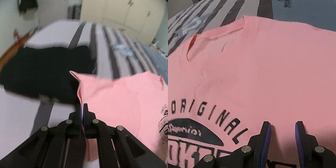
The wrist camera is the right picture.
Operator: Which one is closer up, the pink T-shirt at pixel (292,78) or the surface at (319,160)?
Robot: The surface at (319,160) sits closer.
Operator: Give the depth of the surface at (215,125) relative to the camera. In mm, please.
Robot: Close to 146 millimeters.
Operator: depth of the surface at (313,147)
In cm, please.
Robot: Depth: 7.4 centimeters.
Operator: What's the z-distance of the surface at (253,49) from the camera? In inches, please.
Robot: Somewhere near 8.2 inches.
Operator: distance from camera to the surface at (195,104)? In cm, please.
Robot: I'd estimate 17.4 centimeters.
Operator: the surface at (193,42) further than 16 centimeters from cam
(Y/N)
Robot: Y.
